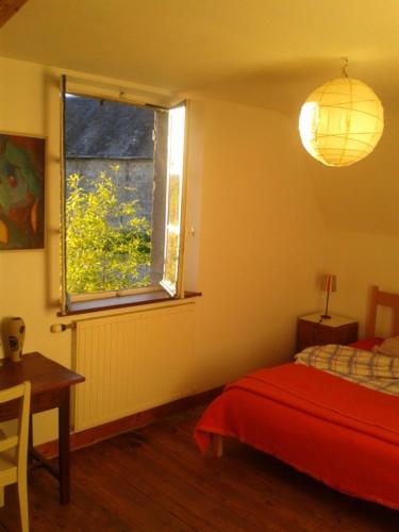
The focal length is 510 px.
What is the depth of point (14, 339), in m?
2.637
